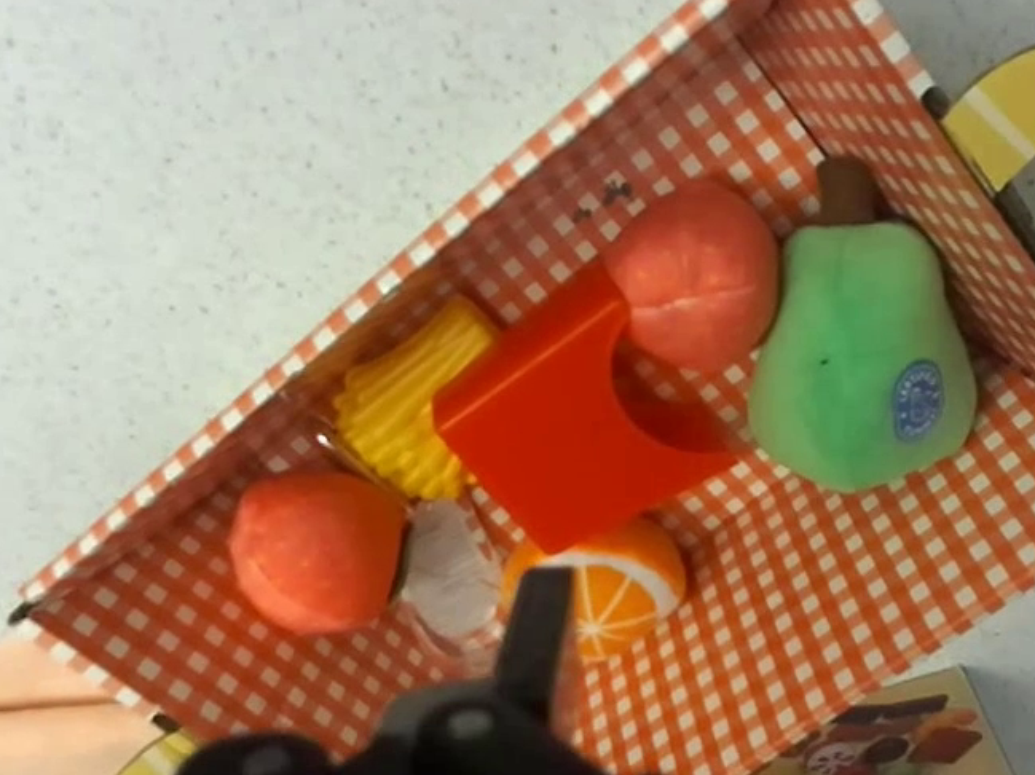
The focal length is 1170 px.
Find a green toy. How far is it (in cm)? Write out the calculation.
Pixel: (866, 381)
Opposite edges: (841, 489), (905, 223)
Span in the image = sqrt((905 - 841)^2 + (489 - 223)^2) = 274 px
Physical span ≈ 7.8 cm
Distance from the camera = focal length * physical span / span in the image = 1170 * 7.8 / 274 = 33.3 cm
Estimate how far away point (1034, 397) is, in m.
0.353
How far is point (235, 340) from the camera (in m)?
0.381
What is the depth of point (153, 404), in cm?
39.0
